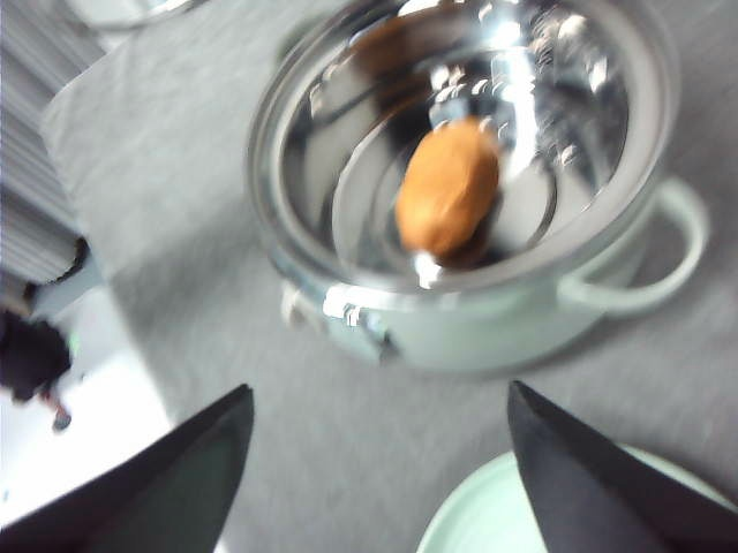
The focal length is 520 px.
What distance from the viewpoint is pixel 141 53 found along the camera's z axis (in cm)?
65.5

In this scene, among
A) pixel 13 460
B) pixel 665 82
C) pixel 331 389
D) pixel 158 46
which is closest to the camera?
pixel 665 82

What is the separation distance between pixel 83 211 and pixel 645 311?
0.542 metres

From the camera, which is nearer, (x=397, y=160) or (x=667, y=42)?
(x=667, y=42)

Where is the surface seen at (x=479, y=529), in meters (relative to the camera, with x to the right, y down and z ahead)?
(0.060, 0.153, 0.314)

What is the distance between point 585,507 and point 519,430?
0.092ft

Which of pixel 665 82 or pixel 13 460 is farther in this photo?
pixel 13 460

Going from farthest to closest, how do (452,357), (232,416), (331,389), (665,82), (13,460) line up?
1. (13,460)
2. (331,389)
3. (452,357)
4. (665,82)
5. (232,416)

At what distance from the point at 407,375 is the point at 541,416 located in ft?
0.896

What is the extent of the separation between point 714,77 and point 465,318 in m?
0.318

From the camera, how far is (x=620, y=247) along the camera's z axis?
0.249 meters

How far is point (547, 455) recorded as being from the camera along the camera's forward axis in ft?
0.330

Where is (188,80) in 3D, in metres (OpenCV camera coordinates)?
(-0.219, -0.225, 0.604)

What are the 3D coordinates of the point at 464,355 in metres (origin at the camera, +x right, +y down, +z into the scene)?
(0.048, 0.046, 0.297)

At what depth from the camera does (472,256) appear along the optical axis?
1.186 ft

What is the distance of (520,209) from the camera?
37.0 centimetres

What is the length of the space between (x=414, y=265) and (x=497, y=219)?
6.8cm

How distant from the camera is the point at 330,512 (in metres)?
0.351

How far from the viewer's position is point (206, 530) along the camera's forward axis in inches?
3.88

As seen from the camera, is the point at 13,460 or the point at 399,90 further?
the point at 13,460

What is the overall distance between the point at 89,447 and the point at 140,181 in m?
0.268

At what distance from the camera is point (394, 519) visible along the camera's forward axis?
1.108 feet

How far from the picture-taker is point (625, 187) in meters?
0.244
